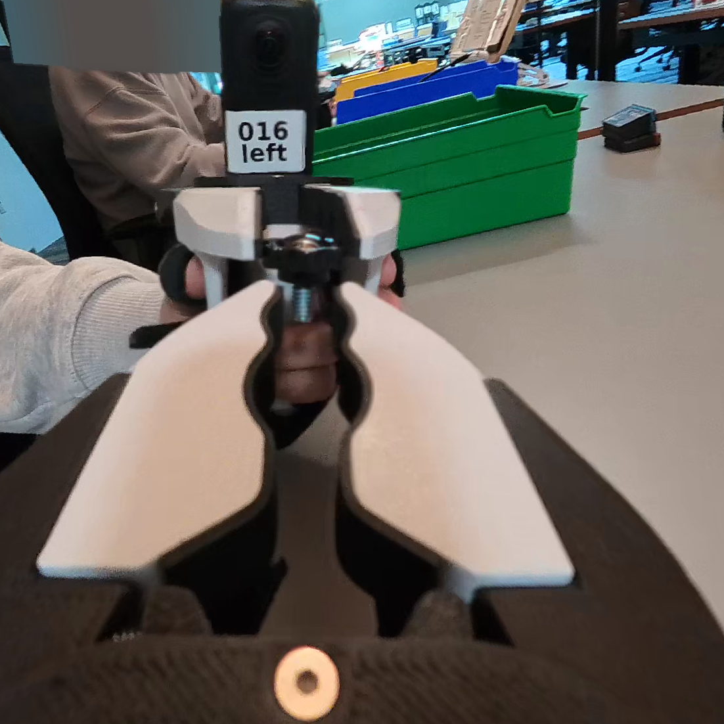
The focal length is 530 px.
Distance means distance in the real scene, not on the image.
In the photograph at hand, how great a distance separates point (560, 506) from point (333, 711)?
42mm

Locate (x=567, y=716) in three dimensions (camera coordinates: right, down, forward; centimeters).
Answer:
(1.8, 3.2, 5.4)

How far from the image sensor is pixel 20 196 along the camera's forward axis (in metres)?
3.76

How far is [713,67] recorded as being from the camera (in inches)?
116.43

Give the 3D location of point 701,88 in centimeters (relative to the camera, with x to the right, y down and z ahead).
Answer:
(51.4, -42.9, 84.1)

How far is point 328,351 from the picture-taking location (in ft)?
0.72

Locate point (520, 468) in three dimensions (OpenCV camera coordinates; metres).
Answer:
(0.023, 0.015, 0.083)

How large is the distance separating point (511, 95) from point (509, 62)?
10.52 inches

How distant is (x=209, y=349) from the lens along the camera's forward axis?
0.10 metres

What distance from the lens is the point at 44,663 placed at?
55mm

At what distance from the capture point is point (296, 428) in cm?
24.9

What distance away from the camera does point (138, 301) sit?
0.29 m

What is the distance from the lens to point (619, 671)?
62 mm

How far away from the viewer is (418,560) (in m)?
0.07
